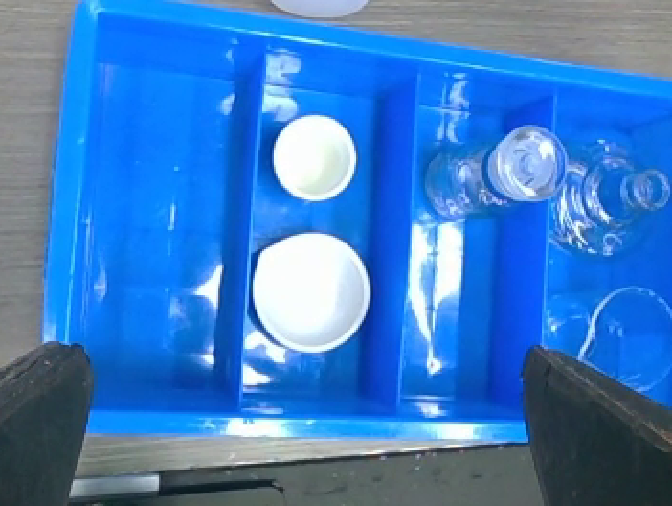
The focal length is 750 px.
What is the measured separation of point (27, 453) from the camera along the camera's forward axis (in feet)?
0.38

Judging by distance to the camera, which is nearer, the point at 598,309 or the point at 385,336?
the point at 385,336

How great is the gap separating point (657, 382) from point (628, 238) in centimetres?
8.2

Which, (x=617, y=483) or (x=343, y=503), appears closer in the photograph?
(x=617, y=483)

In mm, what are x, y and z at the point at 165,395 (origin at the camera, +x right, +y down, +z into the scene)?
(-88, 74, 386)

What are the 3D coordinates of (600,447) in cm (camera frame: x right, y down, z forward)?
(3.9, 2.9, 11.0)

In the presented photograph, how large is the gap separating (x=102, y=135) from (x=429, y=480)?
279 mm

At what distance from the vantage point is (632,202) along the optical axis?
40.0 cm

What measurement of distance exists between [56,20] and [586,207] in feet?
1.02

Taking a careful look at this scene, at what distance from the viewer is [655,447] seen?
0.306 ft

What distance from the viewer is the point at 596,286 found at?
483 mm

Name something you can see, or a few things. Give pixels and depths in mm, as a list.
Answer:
- blue divided tray [152,246]: 417 mm

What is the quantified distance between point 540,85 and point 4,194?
0.962ft

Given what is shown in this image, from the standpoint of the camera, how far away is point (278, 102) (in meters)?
0.44

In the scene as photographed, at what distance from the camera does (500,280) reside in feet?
1.51

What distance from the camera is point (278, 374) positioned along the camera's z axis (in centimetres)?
43.1

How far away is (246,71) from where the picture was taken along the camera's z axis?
0.41 metres

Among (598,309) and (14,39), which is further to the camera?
(598,309)
